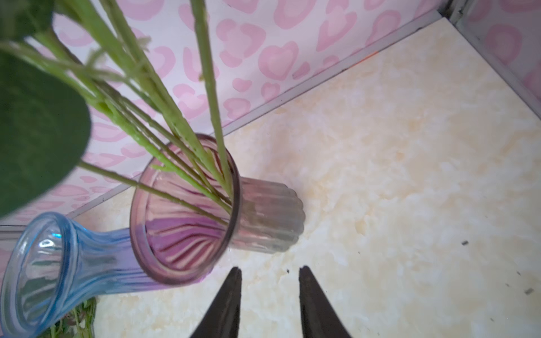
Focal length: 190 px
- how far forward along the tool axis is the vase at pixel (68, 264) relative to the finger tips
Tell me briefly.
- Approximately 45 millimetres.
- left/right distance from the fingertips to the vase at pixel (68, 264)
Reply in plain English.
- 162 millimetres left to line up with the vase at pixel (68, 264).
